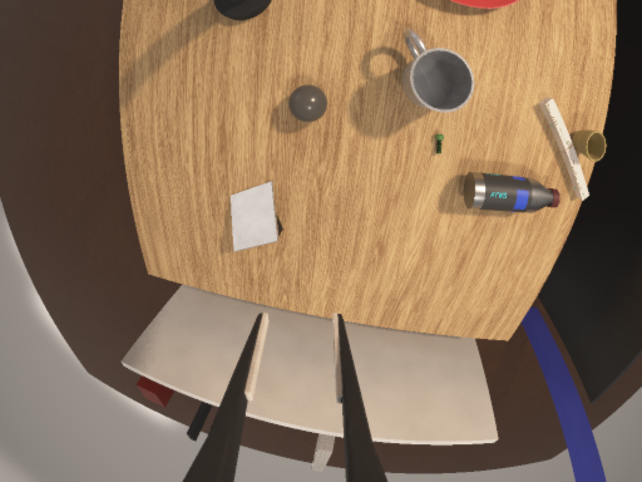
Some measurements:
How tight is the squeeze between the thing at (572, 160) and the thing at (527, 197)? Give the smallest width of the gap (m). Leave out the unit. 0.05
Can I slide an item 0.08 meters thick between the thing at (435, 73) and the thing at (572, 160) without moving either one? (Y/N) Y
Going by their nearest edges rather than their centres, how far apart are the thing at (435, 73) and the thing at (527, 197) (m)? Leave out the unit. 0.10
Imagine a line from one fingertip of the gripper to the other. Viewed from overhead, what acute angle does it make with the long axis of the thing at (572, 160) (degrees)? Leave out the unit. 48
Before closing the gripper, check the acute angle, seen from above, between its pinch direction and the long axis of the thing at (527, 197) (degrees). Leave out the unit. 3
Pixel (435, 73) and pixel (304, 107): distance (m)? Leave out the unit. 0.19
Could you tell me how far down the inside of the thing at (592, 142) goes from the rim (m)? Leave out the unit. 0.04
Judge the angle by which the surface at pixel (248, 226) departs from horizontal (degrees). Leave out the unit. 39
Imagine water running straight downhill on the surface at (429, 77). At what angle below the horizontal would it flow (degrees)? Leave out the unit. 0
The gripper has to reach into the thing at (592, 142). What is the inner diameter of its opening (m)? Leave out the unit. 0.04
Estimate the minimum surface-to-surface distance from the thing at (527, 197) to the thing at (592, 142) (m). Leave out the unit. 0.07
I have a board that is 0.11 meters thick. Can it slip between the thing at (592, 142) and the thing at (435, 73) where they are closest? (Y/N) Y
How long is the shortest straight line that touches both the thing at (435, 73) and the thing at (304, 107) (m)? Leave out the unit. 0.10
